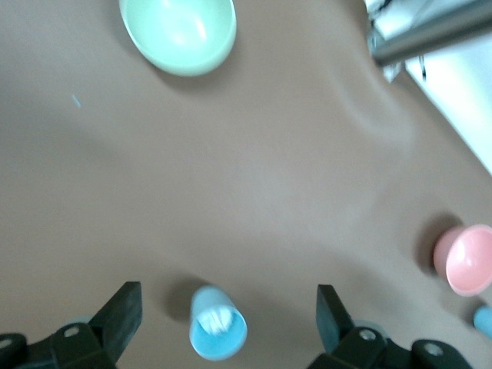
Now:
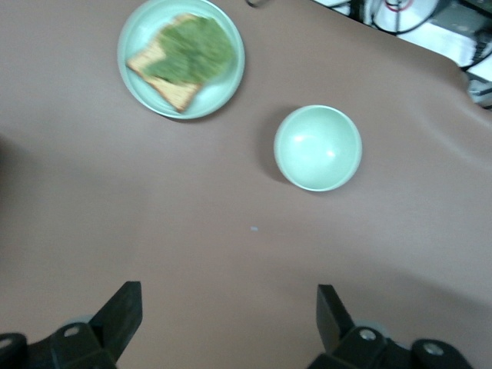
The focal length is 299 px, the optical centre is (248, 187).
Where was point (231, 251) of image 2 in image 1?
[31, 119]
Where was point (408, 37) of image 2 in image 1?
out of view
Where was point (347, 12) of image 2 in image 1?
out of view
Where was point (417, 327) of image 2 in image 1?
[245, 276]
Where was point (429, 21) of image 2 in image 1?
out of view
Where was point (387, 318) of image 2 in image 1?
[216, 259]
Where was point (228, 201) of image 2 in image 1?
[46, 48]
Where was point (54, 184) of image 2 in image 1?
out of view
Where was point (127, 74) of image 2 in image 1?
out of view
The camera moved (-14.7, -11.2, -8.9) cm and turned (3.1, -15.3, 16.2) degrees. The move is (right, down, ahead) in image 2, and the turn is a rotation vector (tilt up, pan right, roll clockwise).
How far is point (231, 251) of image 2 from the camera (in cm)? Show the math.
Same point in image 1: (31, 119)
Lens distortion: small
Without the rotation = (31, 119) rotated by (-3.1, 15.3, -16.2) degrees = (129, 188)
Shift in x = 129 - 231 = -102 px
Pixels from centre = 129 - 248 = -119 px
Depth = (focal length * move right - pixels from centre * move ahead) / shift = (299 * (-14.7) - (-119) * (-8.9)) / (-102) = (-4395.3 - 1059.1) / (-102) = -5454.4 / (-102) = 53.5 cm
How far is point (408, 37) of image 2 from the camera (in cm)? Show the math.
Same point in image 1: out of view, so can't triangulate
Estimated depth: about 52.0 cm
